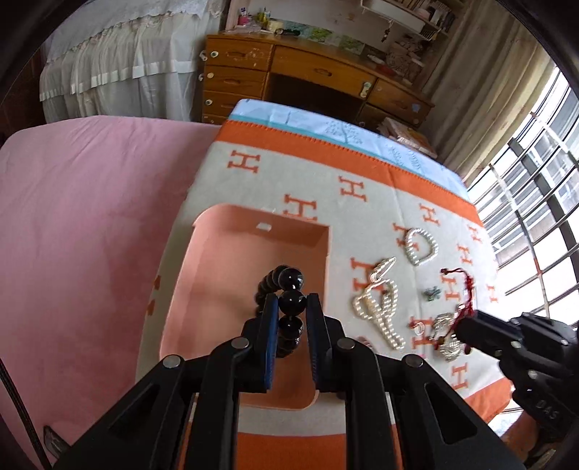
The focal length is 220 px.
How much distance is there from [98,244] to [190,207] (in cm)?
26.0

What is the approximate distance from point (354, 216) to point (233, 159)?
199mm

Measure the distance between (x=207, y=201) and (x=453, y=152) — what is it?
96.6 cm

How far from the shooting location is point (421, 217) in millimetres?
356

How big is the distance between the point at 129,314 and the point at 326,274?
1.039ft

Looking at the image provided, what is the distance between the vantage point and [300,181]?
0.320m

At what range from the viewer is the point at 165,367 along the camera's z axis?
6.2 centimetres

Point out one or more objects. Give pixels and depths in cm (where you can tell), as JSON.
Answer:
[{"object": "open pink box", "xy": [232, 300], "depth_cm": 21.4}, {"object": "black bead bracelet", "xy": [286, 289]}]

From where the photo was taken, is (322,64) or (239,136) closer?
(239,136)

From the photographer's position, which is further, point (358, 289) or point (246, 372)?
point (358, 289)

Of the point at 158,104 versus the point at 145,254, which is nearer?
the point at 145,254

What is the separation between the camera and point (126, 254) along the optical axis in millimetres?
327

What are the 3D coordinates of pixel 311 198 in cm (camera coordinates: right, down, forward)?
(3.2, -6.5, 30.8)

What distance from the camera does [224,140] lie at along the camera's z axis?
1.092 feet

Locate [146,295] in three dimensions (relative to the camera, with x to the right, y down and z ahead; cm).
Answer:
(-23.3, 8.2, 30.6)

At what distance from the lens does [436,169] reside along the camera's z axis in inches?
19.17

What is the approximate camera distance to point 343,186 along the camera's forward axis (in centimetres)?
33.8

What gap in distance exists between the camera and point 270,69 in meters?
0.821
